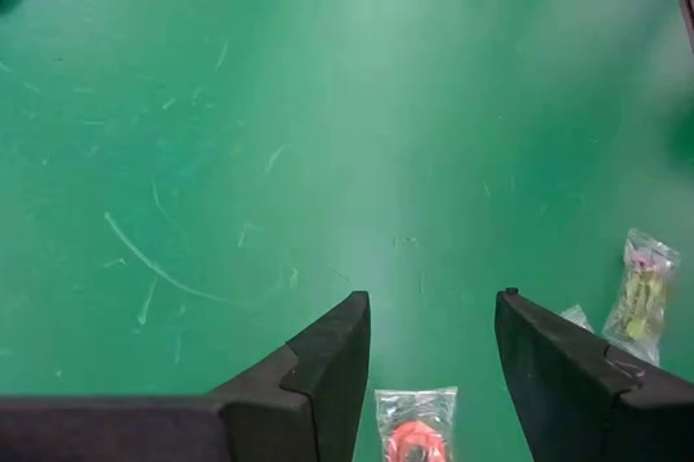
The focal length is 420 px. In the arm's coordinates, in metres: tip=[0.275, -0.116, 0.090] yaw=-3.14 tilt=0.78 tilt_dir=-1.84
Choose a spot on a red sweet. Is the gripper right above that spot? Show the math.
Red sweet: at (413, 431)
Going straight down, the gripper lands at: (366, 353)
Gap right in the image ≈ 0.022 m
Gap up in the image ≈ -0.034 m
Image right, in the arm's axes = (cos(yaw), sin(yaw)) = (cos(-3.14), sin(-3.14)) = (-1.000, -0.002)
Image up, in the arm's axes = (-sin(yaw), cos(yaw)) = (0.002, -1.000)
Move = gap right · image right + gap up · image up = 0.022 · (-1.000, -0.002) + (-0.034) · (0.002, -1.000) = (-0.022, 0.034) m
Target = tip + move = (0.275, -0.116) + (-0.022, 0.034) = (0.253, -0.082) m
Distance to move = √((-0.022)² + 0.034²) = 0.040 m
Lined up (within 0.02 m)? 0.040 ≥ 0.02, so no
